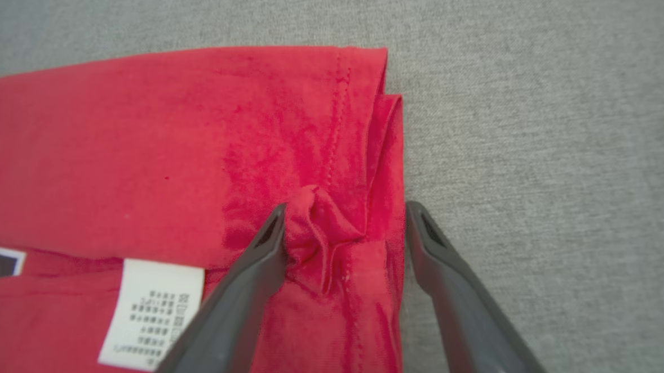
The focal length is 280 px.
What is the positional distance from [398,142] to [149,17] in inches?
6.09

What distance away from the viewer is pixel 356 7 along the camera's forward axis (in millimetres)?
132

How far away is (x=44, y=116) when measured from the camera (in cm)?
11.6

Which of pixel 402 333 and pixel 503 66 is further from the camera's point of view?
pixel 503 66

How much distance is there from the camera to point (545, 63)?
0.355 feet

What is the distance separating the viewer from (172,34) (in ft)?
0.466

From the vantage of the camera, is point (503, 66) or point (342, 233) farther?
point (503, 66)

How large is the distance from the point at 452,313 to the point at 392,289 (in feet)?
0.074

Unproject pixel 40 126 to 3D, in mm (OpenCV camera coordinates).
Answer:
(-123, -25, 114)

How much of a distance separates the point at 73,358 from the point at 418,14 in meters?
0.185

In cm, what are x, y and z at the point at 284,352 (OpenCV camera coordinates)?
(-1.4, 5.0, 8.4)

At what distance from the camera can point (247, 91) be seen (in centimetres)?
10.9

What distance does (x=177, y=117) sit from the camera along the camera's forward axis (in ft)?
0.357

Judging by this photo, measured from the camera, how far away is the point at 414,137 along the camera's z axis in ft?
0.341

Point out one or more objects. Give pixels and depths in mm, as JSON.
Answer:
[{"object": "garment", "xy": [146, 154], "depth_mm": 104}]

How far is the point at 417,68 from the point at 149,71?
0.111 metres

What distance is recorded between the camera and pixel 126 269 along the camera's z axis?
0.090 meters
